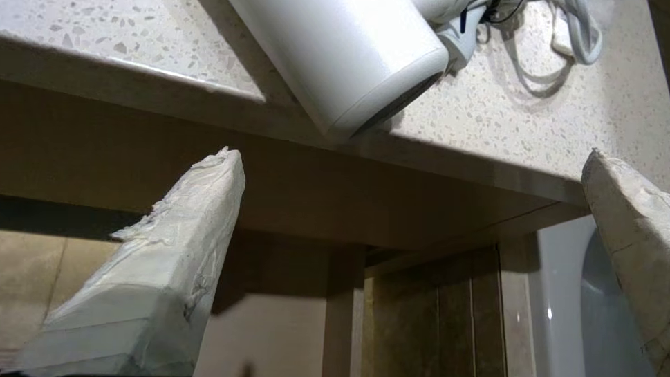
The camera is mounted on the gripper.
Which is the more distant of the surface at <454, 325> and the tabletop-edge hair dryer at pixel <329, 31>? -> the surface at <454, 325>
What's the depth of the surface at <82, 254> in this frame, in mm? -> 943 mm
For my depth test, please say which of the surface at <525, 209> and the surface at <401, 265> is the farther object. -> the surface at <401, 265>
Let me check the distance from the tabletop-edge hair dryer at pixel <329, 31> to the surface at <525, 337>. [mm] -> 504 mm
